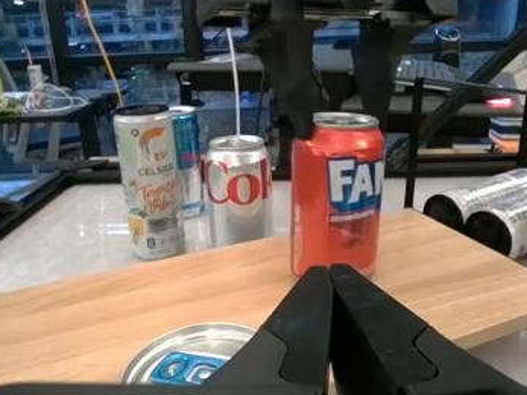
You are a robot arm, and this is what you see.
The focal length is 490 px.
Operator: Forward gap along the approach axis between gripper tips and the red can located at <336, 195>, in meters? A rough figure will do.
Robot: 0.22 m.
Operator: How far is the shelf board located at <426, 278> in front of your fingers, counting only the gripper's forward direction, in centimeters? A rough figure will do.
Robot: 24 cm.
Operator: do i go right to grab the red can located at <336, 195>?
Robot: Yes.
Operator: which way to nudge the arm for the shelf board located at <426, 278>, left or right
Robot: Right.
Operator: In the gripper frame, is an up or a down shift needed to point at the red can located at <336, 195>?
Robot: Down.
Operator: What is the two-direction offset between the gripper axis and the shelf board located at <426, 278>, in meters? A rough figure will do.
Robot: Right 0.10 m, down 0.13 m.
